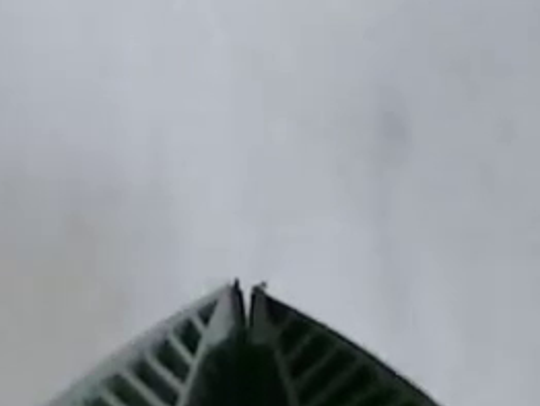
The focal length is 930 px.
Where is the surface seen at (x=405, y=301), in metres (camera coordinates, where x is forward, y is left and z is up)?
(0.191, -0.028, -0.020)

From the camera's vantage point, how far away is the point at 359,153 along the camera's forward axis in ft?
0.656

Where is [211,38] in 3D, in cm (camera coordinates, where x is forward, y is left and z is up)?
(21.1, 1.3, 3.8)

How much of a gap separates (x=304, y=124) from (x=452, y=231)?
0.040 meters

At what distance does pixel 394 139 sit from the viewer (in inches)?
7.86

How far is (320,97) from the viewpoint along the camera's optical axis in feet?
0.670

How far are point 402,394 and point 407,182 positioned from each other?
0.096 meters

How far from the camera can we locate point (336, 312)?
19.3 centimetres

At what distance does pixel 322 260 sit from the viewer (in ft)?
0.641

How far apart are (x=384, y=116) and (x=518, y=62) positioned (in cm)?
3.2

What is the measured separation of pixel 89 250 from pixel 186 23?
0.184 feet

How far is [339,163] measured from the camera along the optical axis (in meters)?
0.200

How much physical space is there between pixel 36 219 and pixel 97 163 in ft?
0.059

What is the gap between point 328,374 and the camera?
110mm

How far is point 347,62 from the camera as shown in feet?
0.672

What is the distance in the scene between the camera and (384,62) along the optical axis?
0.669 feet

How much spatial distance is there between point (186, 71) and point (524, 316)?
0.296ft

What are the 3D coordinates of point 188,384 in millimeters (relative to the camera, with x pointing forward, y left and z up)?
(109, 9, -21)
